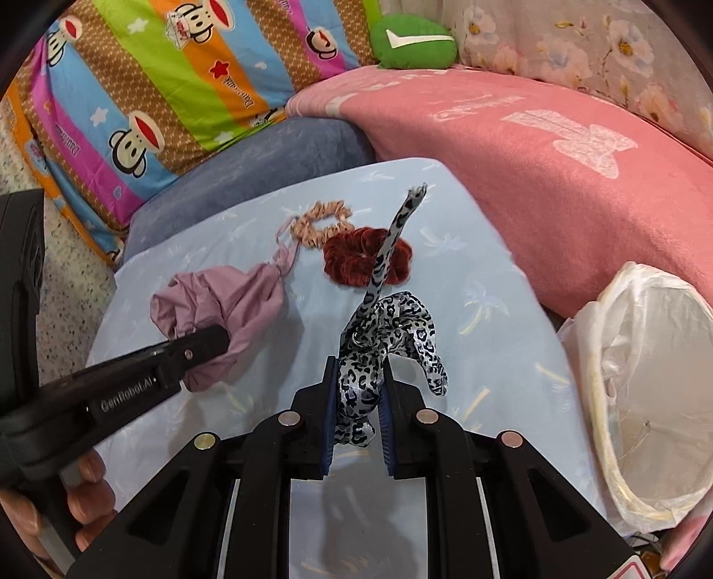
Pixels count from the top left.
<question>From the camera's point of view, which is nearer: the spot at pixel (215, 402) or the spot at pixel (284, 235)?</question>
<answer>The spot at pixel (215, 402).</answer>
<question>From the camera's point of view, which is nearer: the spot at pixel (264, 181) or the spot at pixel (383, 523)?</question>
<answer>The spot at pixel (383, 523).</answer>
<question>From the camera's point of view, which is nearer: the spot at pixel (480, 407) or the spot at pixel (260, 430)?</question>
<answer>The spot at pixel (260, 430).</answer>
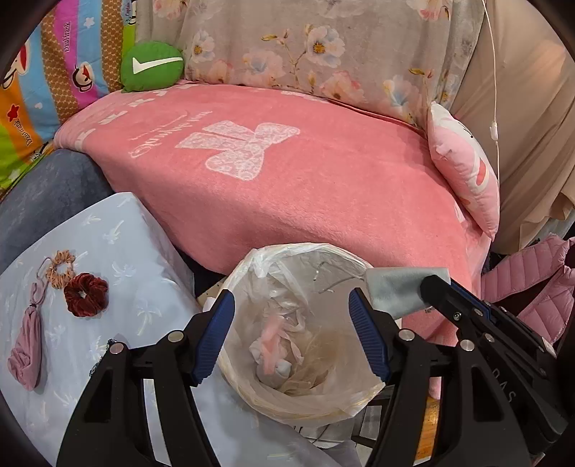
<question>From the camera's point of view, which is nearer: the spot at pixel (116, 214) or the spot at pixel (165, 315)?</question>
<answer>The spot at pixel (165, 315).</answer>
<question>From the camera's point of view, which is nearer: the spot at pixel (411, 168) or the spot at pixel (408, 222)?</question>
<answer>The spot at pixel (408, 222).</answer>
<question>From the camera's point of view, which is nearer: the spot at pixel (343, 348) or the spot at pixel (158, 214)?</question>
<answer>The spot at pixel (343, 348).</answer>
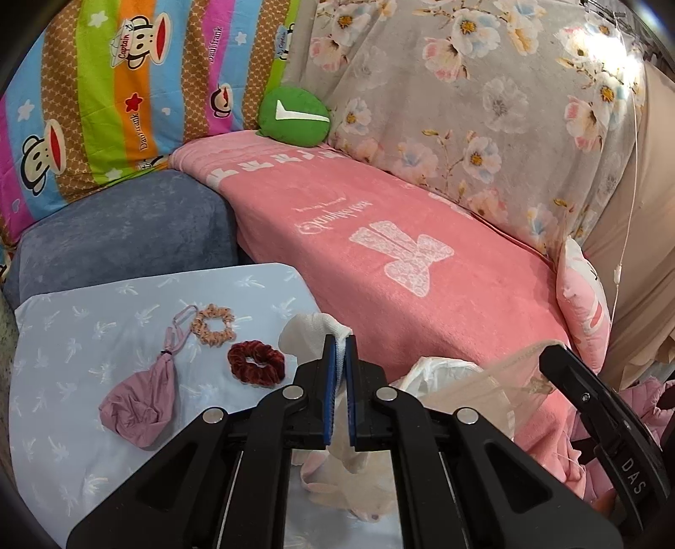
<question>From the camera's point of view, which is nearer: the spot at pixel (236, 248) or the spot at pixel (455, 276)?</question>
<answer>The spot at pixel (455, 276).</answer>
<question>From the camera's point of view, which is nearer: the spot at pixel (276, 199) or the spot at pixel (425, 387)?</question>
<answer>The spot at pixel (425, 387).</answer>
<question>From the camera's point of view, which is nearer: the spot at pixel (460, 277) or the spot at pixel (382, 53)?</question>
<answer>The spot at pixel (460, 277).</answer>
